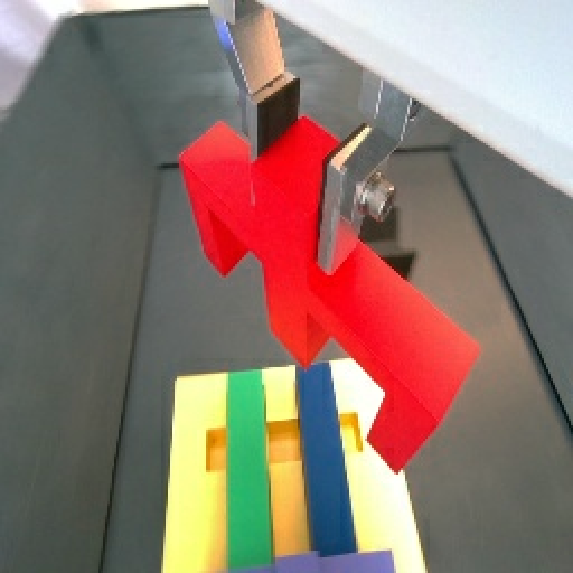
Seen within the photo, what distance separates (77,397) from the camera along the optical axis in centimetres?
38.7

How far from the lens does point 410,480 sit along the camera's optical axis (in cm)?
39.0

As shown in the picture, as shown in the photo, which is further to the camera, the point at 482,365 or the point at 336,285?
the point at 482,365

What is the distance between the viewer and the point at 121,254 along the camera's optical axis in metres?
0.50

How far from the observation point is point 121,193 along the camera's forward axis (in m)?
0.55

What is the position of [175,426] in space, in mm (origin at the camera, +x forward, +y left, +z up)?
(365, 109, -108)

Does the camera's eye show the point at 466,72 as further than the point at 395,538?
No

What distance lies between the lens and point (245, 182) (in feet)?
0.65

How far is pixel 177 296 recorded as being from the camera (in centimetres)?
51.2

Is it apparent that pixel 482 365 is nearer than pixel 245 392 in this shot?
No

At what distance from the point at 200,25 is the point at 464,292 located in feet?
1.81

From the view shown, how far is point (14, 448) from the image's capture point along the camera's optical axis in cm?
32.7

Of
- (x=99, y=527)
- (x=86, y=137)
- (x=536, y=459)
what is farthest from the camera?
(x=86, y=137)

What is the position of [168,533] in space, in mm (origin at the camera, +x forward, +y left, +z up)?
(320, 102, -169)

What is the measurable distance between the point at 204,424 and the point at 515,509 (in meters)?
0.34

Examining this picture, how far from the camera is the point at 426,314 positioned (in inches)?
6.19

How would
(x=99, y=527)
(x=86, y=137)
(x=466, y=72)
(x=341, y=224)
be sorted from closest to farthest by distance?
(x=466, y=72) → (x=341, y=224) → (x=99, y=527) → (x=86, y=137)

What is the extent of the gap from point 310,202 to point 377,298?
0.160 feet

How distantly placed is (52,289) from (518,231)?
2.114ft

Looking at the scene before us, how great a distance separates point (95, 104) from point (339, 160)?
58.3 centimetres

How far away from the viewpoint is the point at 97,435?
1.276ft

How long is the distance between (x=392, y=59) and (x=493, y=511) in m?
0.43

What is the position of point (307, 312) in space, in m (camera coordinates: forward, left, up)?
(0.180, -0.014, -0.009)
